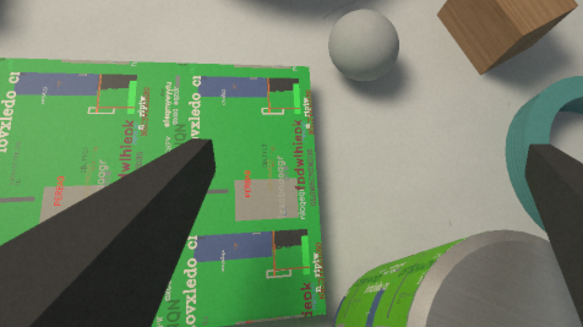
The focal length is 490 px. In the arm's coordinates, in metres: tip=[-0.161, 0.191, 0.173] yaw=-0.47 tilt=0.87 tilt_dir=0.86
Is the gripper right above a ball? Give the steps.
Ball: pixel (364, 44)
Going straight down, the gripper lands at: (320, 209)
Error right in the picture ≈ 0.012 m
Error up in the picture ≈ 0.080 m
Picture right, in the arm's axes = (cos(yaw), sin(yaw)) = (cos(-0.47), sin(-0.47)) = (0.892, -0.453)
Picture up, in the arm's axes = (-sin(yaw), cos(yaw)) = (0.453, 0.892)
Move = error right · picture right + error up · picture up = 0.012 · (0.892, -0.453) + 0.080 · (0.453, 0.892) = (0.047, 0.066) m
New position = tip + move = (-0.161, 0.191) + (0.047, 0.066) = (-0.114, 0.257) m
Length of the move = √(0.047² + 0.066²) = 0.081 m
Lined up (within 0.02 m)? 0.081 ≥ 0.02, so no
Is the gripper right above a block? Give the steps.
Block: pixel (505, 6)
Going straight down, the gripper lands at: (320, 209)
Error right in the picture ≈ 0.090 m
Error up in the picture ≈ 0.110 m
Picture right, in the arm's axes = (cos(yaw), sin(yaw)) = (cos(-0.47), sin(-0.47)) = (0.892, -0.453)
Picture up, in the arm's axes = (-sin(yaw), cos(yaw)) = (0.453, 0.892)
Move = error right · picture right + error up · picture up = 0.090 · (0.892, -0.453) + 0.110 · (0.453, 0.892) = (0.130, 0.057) m
New position = tip + move = (-0.161, 0.191) + (0.130, 0.057) = (-0.031, 0.248) m
Length of the move = √(0.130² + 0.057²) = 0.142 m
Lined up (within 0.02 m)? 0.142 ≥ 0.02, so no
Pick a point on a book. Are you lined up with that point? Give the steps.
Book: pixel (130, 121)
Going straight down, the gripper lands at: (320, 209)
Error right in the picture ≈ -0.095 m
Error up in the picture ≈ 0.032 m
Picture right, in the arm's axes = (cos(yaw), sin(yaw)) = (cos(-0.47), sin(-0.47)) = (0.892, -0.453)
Picture up, in the arm's axes = (-sin(yaw), cos(yaw)) = (0.453, 0.892)
Move = error right · picture right + error up · picture up = -0.095 · (0.892, -0.453) + 0.032 · (0.453, 0.892) = (-0.070, 0.072) m
New position = tip + move = (-0.161, 0.191) + (-0.070, 0.072) = (-0.231, 0.263) m
Length of the move = √((-0.070)² + 0.072²) = 0.100 m
Lined up (within 0.02 m)? 0.100 ≥ 0.02, so no
